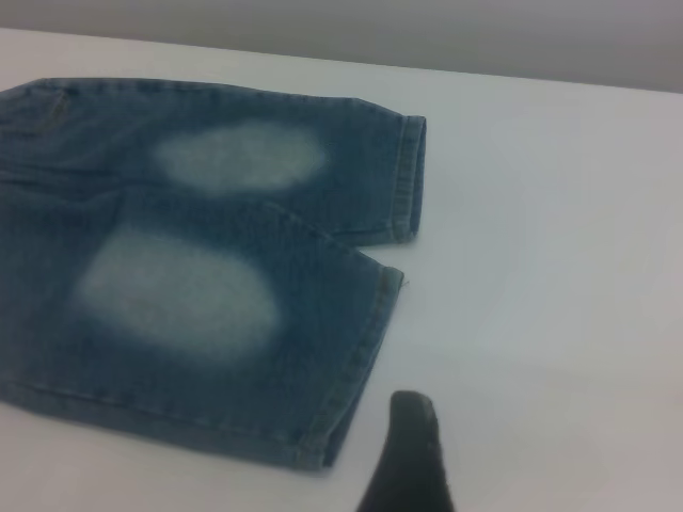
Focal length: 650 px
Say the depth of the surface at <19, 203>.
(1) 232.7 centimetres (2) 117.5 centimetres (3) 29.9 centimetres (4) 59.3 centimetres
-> 4
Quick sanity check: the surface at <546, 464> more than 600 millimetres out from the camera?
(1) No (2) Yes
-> 1
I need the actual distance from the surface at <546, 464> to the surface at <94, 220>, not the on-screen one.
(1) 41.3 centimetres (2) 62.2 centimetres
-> 1
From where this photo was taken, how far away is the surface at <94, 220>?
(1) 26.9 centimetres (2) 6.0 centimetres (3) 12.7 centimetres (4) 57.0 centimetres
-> 4
